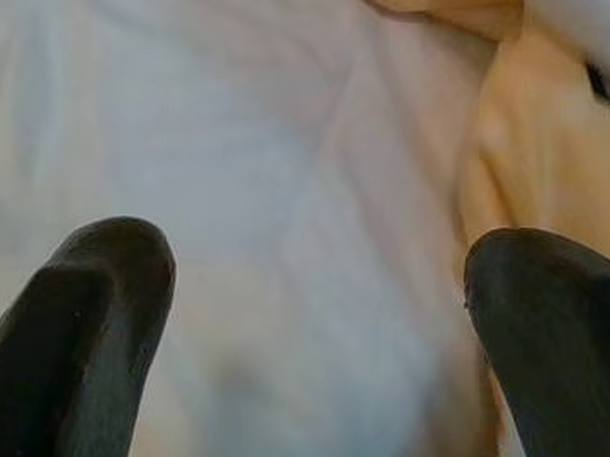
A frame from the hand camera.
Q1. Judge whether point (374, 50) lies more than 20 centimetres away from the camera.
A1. yes

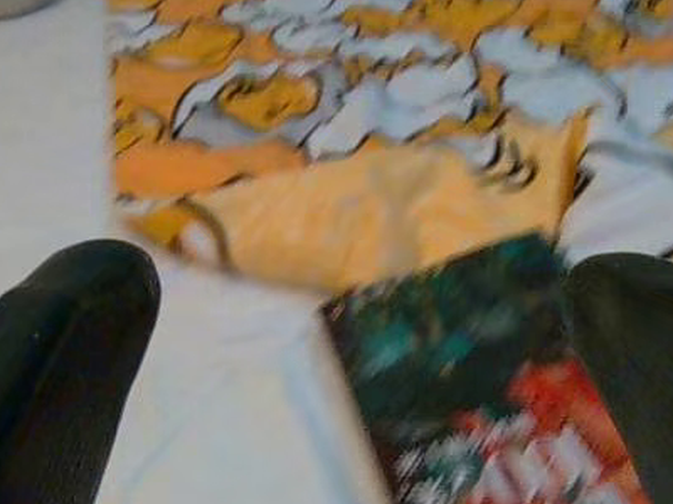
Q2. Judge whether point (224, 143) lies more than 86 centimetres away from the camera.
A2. no

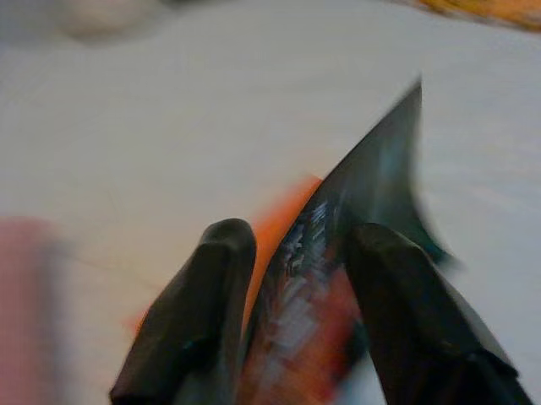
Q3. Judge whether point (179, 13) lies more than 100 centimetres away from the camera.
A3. no

